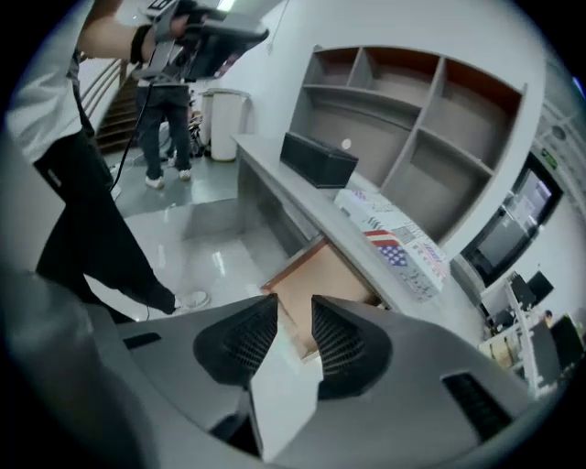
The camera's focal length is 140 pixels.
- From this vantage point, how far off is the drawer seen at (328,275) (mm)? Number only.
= 311
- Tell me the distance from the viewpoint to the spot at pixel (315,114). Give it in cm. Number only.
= 66.8
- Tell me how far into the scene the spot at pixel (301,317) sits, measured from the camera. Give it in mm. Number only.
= 290
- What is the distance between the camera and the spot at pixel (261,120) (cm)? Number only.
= 107.8
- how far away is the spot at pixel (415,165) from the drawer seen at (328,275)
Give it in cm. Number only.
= 50.8
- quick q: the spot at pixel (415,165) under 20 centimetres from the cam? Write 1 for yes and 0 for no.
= 0
